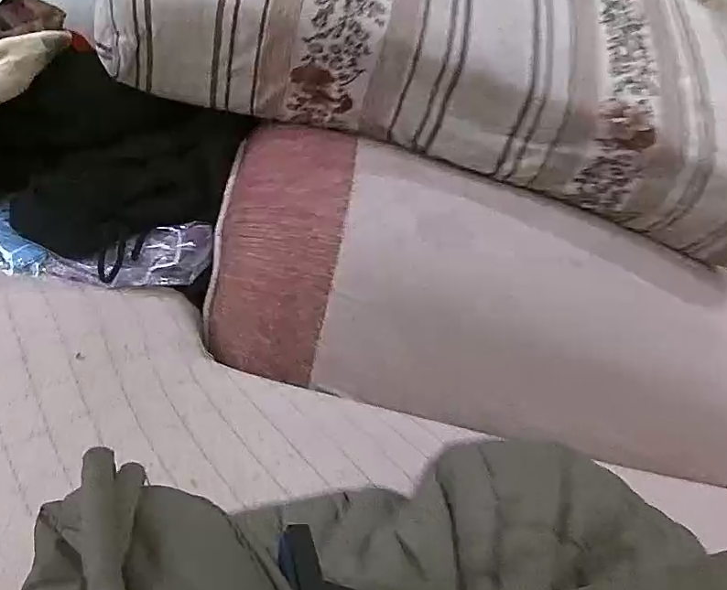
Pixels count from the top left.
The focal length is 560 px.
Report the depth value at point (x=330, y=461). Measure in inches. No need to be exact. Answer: roughly 17 inches
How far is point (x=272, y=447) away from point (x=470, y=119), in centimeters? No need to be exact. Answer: roughly 34 centimeters
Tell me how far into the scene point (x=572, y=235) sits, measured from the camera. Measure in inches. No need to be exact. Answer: roughly 21 inches
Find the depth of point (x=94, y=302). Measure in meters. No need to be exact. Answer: roughly 0.46 meters
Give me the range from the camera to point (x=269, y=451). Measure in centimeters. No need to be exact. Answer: roughly 41 centimeters
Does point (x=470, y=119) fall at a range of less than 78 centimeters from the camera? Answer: yes
